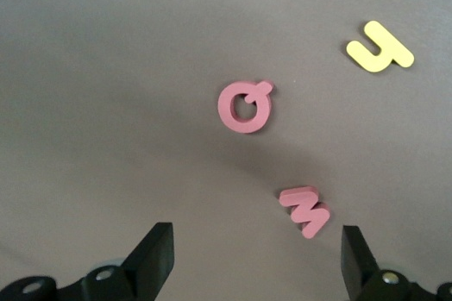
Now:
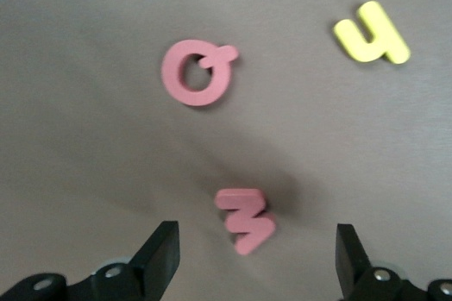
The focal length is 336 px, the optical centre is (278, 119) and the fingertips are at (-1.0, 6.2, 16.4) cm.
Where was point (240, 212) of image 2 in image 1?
[300, 206]
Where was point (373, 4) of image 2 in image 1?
[374, 23]
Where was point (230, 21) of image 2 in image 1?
[262, 59]
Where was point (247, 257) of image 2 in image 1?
[313, 240]
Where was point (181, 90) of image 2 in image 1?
[236, 123]
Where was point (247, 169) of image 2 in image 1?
[299, 172]
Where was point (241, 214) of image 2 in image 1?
[302, 208]
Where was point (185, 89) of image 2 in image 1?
[238, 121]
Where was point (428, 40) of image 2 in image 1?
[431, 38]
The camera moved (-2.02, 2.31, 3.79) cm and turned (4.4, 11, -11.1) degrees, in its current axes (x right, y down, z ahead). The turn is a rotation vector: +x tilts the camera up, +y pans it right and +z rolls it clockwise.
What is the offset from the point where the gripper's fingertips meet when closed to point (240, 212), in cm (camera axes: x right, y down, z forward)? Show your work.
Same point in image 1: (300, 206)
Lens distortion: small
Without the rotation = (300, 206) rotated by (-4.4, -11, 11.1) degrees = (215, 232)
Shift in x = 215 - 240 = -25 px
Pixels from centre = 215 - 278 = -63 px
Depth = (focal length · move right - pixels from centre · move ahead) / shift = (336 · (-2.02) - (-63) · 3.79) / (-25) = (-678.72 - (-238.77)) / (-25) = -439.95 / (-25) = 17.6 cm
Right of the camera = (x - centre x) · depth / focal length = (240 - 278) · 17.6 / 336 = -2.0 cm
Down from the camera = (y - centre y) · depth / focal length = (212 - 119) · 17.6 / 336 = 4.9 cm
From the fingertips = (right, down, depth) - fingertips = (-2.0, 4.9, 17.6) - (-1.0, 6.2, 16.4) = (-1.0, -1.3, 1.2) cm
Is that point where the fingertips would close? maybe
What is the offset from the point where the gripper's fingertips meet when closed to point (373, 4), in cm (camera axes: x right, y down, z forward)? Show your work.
Same point in image 1: (374, 23)
Lens distortion: small
Without the rotation = (374, 23) rotated by (-4.4, -11, 11.1) degrees = (320, 66)
Shift in y = 66 - 4 = 62 px
Pixels from centre = 66 - 119 = -53 px
Depth = (focal length · move down - pixels from centre · move ahead) / shift = (336 · 2.31 - (-53) · 3.79) / 62 = (776.16 - (-200.87)) / 62 = 977.03 / 62 = 15.8 cm
Right of the camera = (x - centre x) · depth / focal length = (373 - 278) · 15.8 / 336 = 4.5 cm
Down from the camera = (y - centre y) · depth / focal length = (4 - 119) · 15.8 / 336 = -5.4 cm
From the fingertips = (right, down, depth) - fingertips = (4.5, -5.4, 15.8) - (-1.0, 6.2, 16.4) = (5.5, -11.6, -0.6) cm
Is that point where the fingertips would close? no
